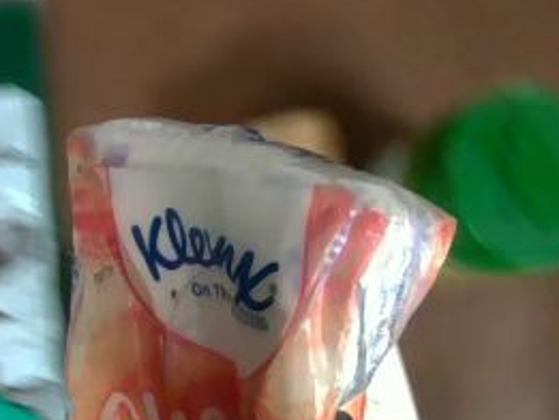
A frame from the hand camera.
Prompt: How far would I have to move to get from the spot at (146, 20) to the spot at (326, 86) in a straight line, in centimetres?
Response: 8.6

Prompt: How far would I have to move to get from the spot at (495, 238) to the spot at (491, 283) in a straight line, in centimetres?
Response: 9.9

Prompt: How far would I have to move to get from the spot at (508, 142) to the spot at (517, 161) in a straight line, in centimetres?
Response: 0.7

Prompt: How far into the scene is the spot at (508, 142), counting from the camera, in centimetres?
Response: 24.7

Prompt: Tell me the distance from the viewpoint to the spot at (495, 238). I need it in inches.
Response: 9.5

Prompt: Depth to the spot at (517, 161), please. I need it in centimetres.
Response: 24.7

